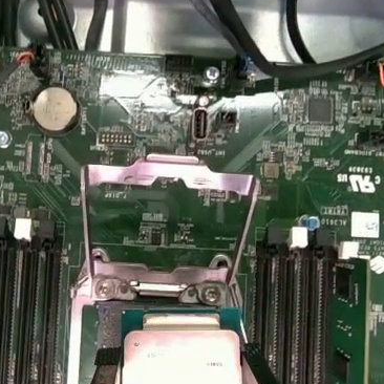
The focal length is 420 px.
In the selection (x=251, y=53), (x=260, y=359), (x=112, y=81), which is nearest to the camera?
(x=260, y=359)

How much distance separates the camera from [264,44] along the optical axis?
0.215 metres

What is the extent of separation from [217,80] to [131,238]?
0.084 meters

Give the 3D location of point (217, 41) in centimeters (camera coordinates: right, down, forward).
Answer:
(1.3, -7.6, 21.3)

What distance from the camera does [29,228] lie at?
0.165m

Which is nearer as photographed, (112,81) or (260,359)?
(260,359)

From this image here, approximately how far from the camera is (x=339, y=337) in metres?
0.178

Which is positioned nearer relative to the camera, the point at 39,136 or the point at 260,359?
the point at 260,359

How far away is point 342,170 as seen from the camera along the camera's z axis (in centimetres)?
20.0

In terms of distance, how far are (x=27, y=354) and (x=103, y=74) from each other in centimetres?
13.0

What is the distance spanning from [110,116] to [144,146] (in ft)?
0.068

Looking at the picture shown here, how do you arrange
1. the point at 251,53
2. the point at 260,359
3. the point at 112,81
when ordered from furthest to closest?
the point at 112,81, the point at 251,53, the point at 260,359

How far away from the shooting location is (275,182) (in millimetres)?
196

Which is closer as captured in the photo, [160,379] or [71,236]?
[160,379]

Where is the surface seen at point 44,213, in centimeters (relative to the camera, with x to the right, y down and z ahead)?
(-6.6, 1.0, 18.3)

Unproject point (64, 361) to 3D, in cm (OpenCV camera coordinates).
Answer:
(-5.6, 7.5, 17.8)

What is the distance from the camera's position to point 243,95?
0.649ft

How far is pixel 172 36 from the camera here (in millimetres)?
211

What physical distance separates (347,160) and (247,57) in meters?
0.070

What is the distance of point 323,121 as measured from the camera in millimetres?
201

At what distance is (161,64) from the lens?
195 millimetres

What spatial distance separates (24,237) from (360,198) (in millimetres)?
151

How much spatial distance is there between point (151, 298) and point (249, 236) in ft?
0.172
